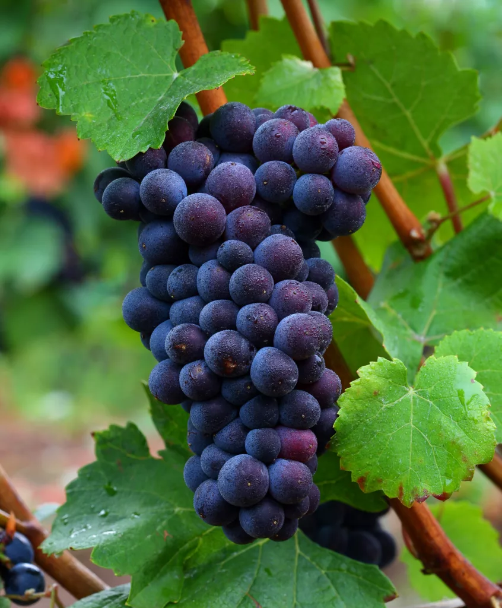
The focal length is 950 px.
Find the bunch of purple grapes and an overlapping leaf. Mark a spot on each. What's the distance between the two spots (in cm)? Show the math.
Bunch of purple grapes: at (243, 297), depth ≈ 26.2 cm
Overlapping leaf: at (129, 82), depth ≈ 30.0 cm
Difference across the image ≈ 7.7 cm
Depth difference = 30.0 - 26.2 = 3.8 cm
Straight-line distance = √(difference across the image² + depth difference²) = √(7.7² + 3.8²) = 8.6 cm
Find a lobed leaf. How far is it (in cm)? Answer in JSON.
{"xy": [414, 428], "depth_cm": 28.1}
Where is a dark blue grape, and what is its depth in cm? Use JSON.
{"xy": [200, 219], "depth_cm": 26.5}
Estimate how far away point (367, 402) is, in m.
0.281
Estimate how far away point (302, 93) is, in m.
0.337
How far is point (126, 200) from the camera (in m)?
0.281
